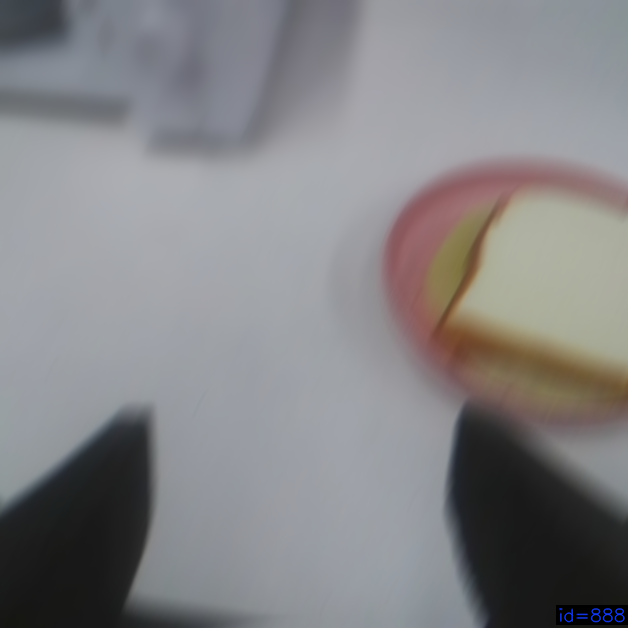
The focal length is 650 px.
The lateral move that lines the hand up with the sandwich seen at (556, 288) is 16.0 centimeters right.
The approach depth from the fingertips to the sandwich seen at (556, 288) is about 26.4 centimeters.
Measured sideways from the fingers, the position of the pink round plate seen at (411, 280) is 8.6 centimeters right.
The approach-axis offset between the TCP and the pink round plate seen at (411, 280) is 33.1 centimeters.
